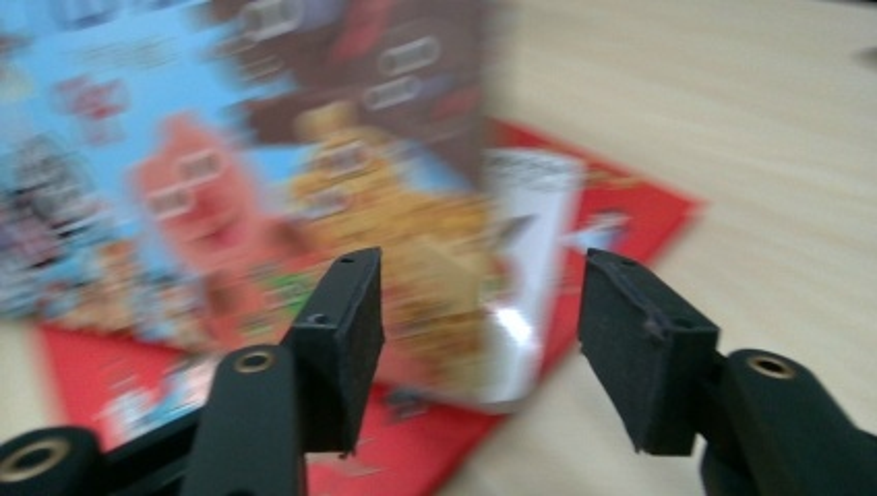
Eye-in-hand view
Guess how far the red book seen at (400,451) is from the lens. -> It's about 0.137 m away.
